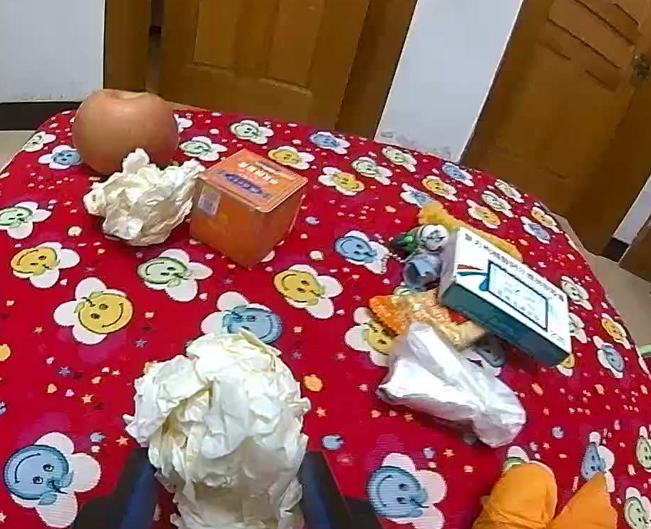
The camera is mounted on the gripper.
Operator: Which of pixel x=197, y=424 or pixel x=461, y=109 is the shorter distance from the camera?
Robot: pixel x=197, y=424
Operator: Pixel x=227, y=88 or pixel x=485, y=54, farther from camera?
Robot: pixel x=227, y=88
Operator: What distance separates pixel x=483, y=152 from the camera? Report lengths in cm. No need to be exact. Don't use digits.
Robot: one hundred sixty-two centimetres
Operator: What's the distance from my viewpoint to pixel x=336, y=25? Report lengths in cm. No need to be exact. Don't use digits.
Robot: one hundred forty-seven centimetres
